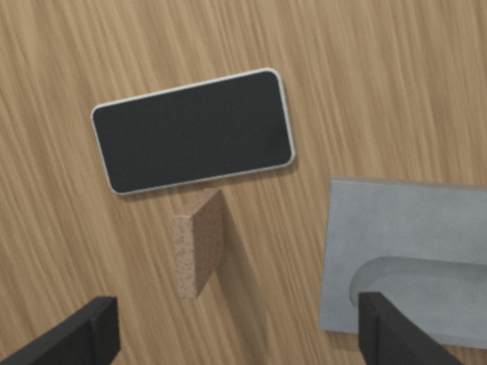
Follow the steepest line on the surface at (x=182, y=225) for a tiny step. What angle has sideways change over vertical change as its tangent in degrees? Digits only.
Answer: 90
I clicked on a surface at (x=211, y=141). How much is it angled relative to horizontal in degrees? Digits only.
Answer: 0
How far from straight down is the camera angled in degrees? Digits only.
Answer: 16
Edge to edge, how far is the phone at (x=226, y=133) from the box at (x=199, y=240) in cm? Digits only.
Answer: 0.6
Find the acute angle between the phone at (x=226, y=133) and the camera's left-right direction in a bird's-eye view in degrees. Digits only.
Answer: 12
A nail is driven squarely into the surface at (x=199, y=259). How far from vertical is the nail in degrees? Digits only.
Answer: 89
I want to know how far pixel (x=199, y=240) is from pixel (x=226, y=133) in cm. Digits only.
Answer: 8.4
